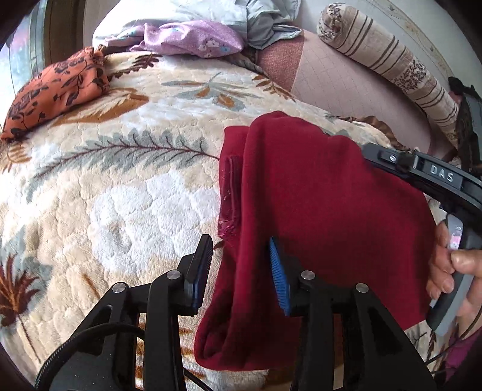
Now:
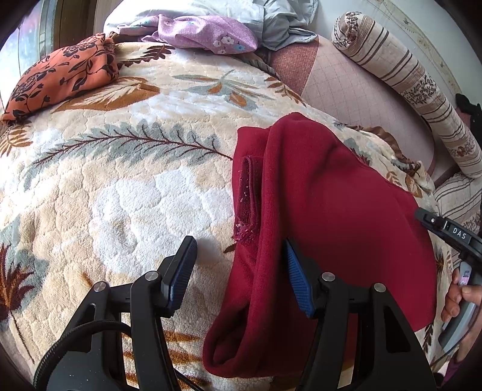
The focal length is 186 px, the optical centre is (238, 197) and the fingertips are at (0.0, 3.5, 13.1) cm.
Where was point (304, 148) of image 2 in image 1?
[284, 144]
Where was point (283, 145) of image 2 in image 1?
[261, 142]
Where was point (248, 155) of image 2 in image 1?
[230, 155]
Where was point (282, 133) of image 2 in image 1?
[260, 131]
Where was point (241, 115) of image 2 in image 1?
[228, 116]
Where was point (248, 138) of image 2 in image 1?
[232, 138]
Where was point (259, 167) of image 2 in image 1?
[240, 165]
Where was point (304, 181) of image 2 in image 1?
[285, 176]
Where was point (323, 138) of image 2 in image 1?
[305, 132]
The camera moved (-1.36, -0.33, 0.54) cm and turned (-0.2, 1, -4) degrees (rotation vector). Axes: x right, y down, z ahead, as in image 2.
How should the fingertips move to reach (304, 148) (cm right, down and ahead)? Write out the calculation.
Same point in image 1: (284, 144)
Lens distortion: too large to triangulate
Depth by eye ≈ 15.0 cm
Right of the camera ≈ 5.7 cm
Down from the camera ≈ -4.2 cm
Offset = (right, down, depth) − fingertips = (5.7, -4.2, 15.0) − (0.0, 3.5, 13.1) = (5.7, -7.7, 1.9) cm
Would the fingertips close on that exact spot? no
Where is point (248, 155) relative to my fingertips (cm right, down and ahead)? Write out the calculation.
Same point in image 1: (230, 155)
Lens distortion: small
Without the rotation = (230, 155) rotated by (0.2, -1, 4) degrees = (230, 154)
Disparity in x = 230 − 248 = -18 px
Pixels from centre = 230 − 238 = -8 px
Depth = (focal length × move right − pixels from centre × move ahead) ÷ disparity = (186 × (-1.36) − (-8) × 0.54) ÷ (-18) = (-252.96 − (-4.32)) ÷ (-18) = -248.64 ÷ (-18) = 13.8 cm
Right of the camera = (x − centre x) × depth ÷ focal length = (248 − 238) × 13.8 ÷ 186 = 0.7 cm
Down from the camera = (y − centre y) × depth ÷ focal length = (155 − 197) × 13.8 ÷ 186 = -3.1 cm
Offset = (right, down, depth) − fingertips = (0.7, -3.1, 13.8) − (0.0, 3.5, 13.1) = (0.7, -6.6, 0.7) cm
Would the fingertips close on that exact spot? no
